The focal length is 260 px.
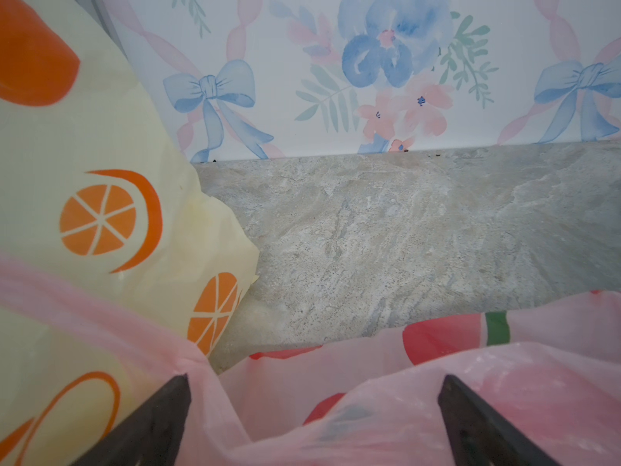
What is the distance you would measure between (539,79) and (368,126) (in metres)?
0.25

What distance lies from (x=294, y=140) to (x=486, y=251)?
322mm

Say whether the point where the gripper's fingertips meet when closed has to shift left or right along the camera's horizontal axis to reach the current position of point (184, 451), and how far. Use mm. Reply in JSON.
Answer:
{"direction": "left", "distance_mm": 61}

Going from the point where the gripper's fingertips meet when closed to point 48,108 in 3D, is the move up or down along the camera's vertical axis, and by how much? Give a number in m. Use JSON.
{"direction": "up", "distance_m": 0.099}

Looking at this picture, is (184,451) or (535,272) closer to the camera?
(184,451)

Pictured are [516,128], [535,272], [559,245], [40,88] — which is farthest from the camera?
[516,128]

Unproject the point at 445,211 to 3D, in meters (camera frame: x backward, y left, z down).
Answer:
(-0.291, -0.153, -0.022)

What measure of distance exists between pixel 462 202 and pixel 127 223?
1.041 feet

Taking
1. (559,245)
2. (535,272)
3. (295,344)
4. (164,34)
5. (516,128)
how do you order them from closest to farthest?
(295,344) < (535,272) < (559,245) < (164,34) < (516,128)

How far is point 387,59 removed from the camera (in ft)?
1.23

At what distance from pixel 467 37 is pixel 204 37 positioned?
0.36 m

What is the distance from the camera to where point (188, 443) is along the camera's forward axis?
12.2 centimetres

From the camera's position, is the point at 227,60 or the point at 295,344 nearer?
the point at 295,344

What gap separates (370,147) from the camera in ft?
1.45

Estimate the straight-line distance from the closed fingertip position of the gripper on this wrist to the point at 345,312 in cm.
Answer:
11.8

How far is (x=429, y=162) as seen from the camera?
37.2 centimetres

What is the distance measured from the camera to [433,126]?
0.42m

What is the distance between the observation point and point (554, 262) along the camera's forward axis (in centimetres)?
22.7

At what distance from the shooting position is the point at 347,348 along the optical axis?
0.19 meters

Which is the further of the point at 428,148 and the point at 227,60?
the point at 428,148

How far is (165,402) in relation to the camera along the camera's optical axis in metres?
0.08

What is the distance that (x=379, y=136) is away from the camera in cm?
43.2

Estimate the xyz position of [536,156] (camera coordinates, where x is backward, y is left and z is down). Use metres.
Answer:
(-0.359, -0.317, -0.100)

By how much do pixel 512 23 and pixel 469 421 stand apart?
0.47m

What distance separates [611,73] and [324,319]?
53.6cm

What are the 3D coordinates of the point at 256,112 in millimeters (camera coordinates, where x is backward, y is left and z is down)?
(-422, 86, -180)

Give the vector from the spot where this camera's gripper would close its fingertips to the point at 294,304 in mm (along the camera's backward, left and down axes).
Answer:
(-125, 16, 5)
